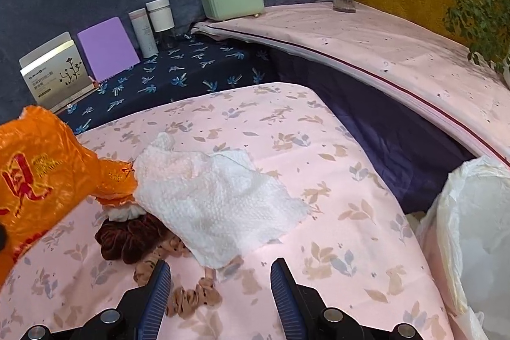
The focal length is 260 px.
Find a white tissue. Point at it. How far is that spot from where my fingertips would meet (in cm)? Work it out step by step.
Where the fingertips would meet: pixel (222, 274), depth ≈ 12.9 cm
White tissue: pixel (223, 207), depth ≈ 22.3 cm
Forward = object depth − fingertip depth = 22.3 − 12.9 = 9.4 cm
Right of the fingertips ≈ 0.2 cm
Down from the fingertips ≈ -3.3 cm
Distance = √(forward² + right² + down²) = √(9.4² + 0.2² + (-3.3)²) = 10.0 cm
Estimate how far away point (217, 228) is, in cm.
21.3
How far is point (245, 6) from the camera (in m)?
0.670
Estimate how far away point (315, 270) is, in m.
0.194
